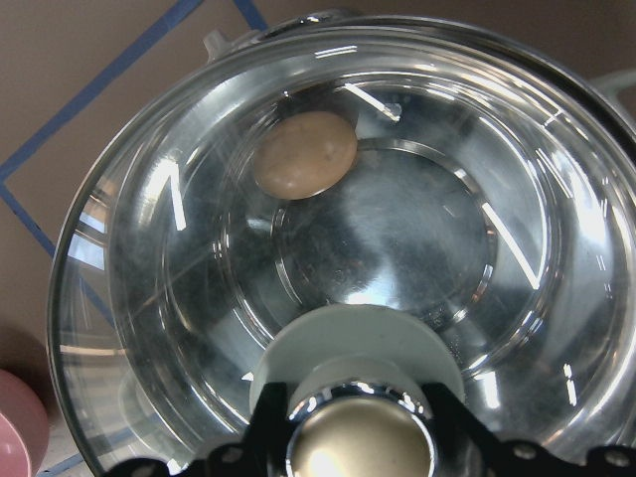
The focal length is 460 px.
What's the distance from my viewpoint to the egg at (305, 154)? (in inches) Maybe 9.2 in.
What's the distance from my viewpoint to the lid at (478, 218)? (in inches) Maybe 10.5 in.
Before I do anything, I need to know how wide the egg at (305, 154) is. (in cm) About 5.8 cm.
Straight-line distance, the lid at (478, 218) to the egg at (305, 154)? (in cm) Roughly 10.9 cm.
